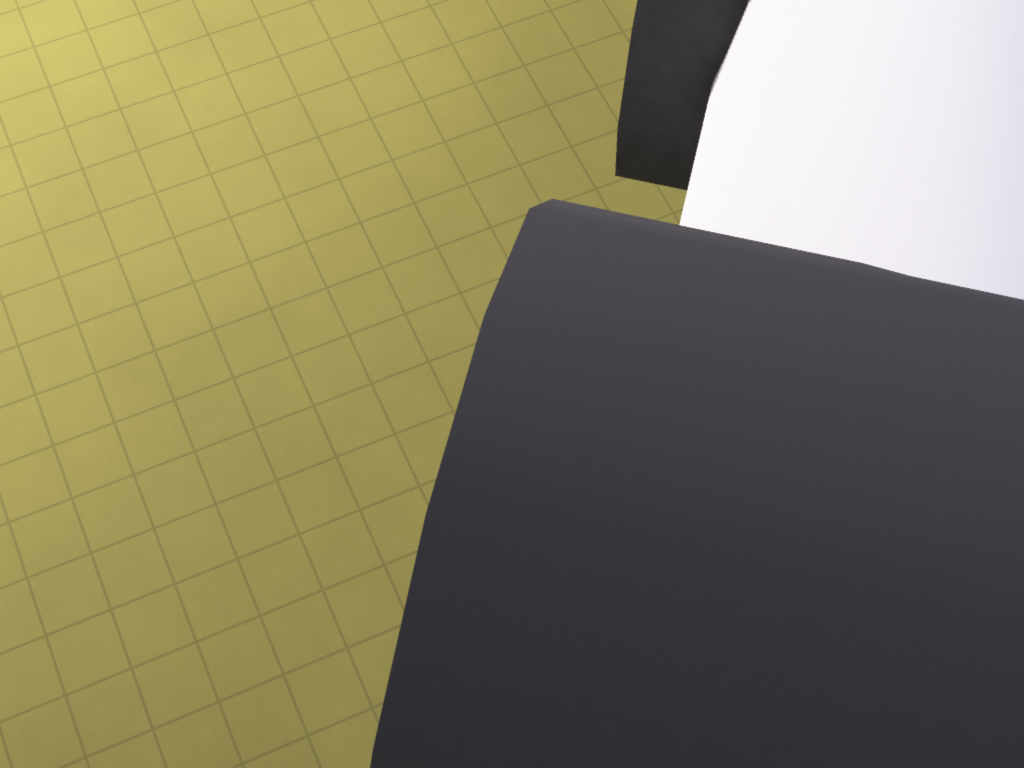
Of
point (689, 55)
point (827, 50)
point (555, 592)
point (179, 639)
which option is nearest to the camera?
point (555, 592)

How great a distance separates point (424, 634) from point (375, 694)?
30.2cm

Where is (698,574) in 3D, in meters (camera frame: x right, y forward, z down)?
(0.019, 0.160, 0.019)

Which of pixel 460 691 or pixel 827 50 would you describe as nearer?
pixel 460 691

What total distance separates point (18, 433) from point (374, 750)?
361 mm

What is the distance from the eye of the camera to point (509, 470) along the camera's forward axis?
6.49 inches

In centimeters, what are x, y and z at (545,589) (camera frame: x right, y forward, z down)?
(0.3, 16.1, 2.1)

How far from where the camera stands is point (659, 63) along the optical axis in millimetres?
311

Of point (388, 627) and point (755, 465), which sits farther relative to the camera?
point (388, 627)

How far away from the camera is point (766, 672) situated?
158 millimetres

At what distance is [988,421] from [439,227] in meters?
0.38

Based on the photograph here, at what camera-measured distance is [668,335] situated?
0.17m

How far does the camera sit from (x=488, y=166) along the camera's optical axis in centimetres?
54.6

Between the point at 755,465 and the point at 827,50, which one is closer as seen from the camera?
the point at 755,465

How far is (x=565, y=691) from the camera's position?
0.525 feet

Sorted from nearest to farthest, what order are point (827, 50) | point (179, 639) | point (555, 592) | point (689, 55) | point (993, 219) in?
point (555, 592) → point (993, 219) → point (827, 50) → point (689, 55) → point (179, 639)

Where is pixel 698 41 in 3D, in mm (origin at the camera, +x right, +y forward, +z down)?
(36, 306, -66)

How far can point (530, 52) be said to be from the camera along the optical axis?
22.45 inches

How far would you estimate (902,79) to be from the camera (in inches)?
9.56

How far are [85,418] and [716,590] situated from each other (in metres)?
0.37

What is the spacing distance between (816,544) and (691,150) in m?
0.18

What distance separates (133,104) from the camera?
557 millimetres

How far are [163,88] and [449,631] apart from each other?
1.427ft
